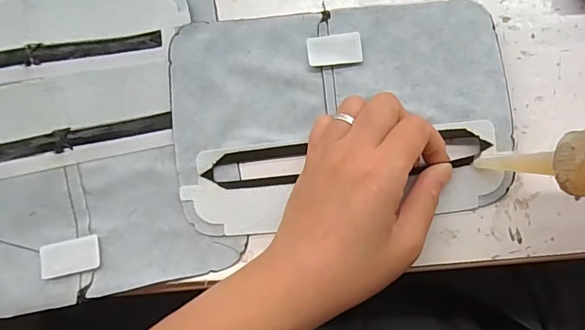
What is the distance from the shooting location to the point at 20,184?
275 mm

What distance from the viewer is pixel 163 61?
0.27 m

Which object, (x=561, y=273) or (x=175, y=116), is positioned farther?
(x=561, y=273)

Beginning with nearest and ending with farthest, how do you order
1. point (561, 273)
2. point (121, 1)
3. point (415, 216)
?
point (415, 216), point (121, 1), point (561, 273)

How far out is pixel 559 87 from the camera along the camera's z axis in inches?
9.69

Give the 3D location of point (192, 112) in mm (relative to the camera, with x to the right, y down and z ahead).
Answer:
(-58, -32, 267)

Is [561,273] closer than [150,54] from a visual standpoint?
No

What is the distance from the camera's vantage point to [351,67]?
0.859 feet

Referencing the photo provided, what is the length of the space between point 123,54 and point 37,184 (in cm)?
9.0

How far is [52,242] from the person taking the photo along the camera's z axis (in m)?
0.27

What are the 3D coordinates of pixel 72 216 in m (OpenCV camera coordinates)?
(-0.125, 0.029, 0.273)

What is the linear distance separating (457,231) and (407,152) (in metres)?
0.07

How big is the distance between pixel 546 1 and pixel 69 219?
317 millimetres

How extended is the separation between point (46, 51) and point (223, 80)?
4.16 inches

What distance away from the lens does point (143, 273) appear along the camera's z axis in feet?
0.87

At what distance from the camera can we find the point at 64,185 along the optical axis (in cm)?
27.3

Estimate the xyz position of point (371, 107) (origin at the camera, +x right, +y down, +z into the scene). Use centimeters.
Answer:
(4.3, -3.1, 22.8)

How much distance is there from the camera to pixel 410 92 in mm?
255

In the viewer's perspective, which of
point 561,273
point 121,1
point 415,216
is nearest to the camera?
point 415,216

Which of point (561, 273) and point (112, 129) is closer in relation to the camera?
point (112, 129)

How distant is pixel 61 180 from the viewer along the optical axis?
27.2 cm

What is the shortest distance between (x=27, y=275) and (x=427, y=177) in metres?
0.23

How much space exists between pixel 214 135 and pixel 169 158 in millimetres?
29
